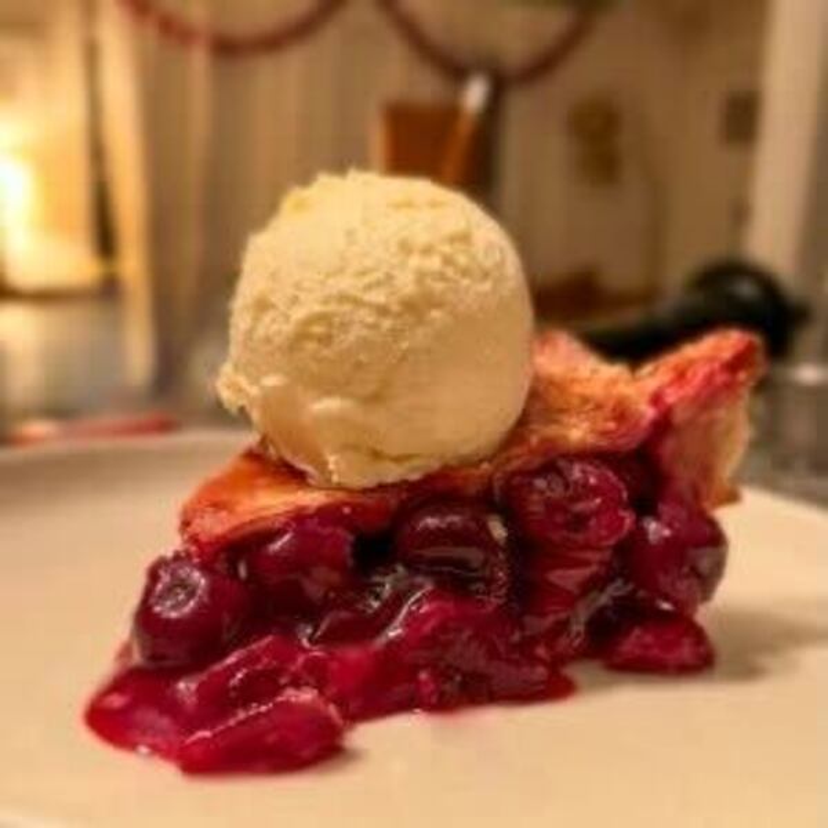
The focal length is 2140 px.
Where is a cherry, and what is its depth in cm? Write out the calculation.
Location: (267, 736)
Endpoints: (177, 758), (341, 718)
Apparent size = √((341 − 177)² + (758 − 718)²) = 169 px
Physical size ≈ 2.6 cm
Distance from the camera = focal length × physical size ÷ apparent size = 2140 × 2.6 ÷ 169 = 32.9 cm
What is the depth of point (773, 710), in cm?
34.7
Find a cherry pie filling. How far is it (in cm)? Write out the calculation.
Location: (413, 613)
Endpoints: (93, 701), (722, 536)
Apparent size = √((722 − 93)² + (701 − 536)²) = 650 px
Physical size ≈ 10.7 cm
Distance from the camera = focal length × physical size ÷ apparent size = 2140 × 10.7 ÷ 650 = 35.2 cm
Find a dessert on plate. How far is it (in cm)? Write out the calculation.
Location: (422, 493)
Endpoints: (86, 714), (743, 333)
Apparent size = √((743 − 86)² + (714 − 333)²) = 759 px
Physical size ≈ 12.8 cm
Distance from the camera = focal length × physical size ÷ apparent size = 2140 × 12.8 ÷ 759 = 36.1 cm
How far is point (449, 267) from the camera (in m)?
0.361
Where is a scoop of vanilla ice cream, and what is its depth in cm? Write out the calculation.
Location: (378, 330)
Endpoints: (315, 482), (439, 186)
Apparent size = √((439 − 315)² + (482 − 186)²) = 321 px
Physical size ≈ 5.4 cm
Distance from the camera = focal length × physical size ÷ apparent size = 2140 × 5.4 ÷ 321 = 36.0 cm
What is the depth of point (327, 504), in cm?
35.3
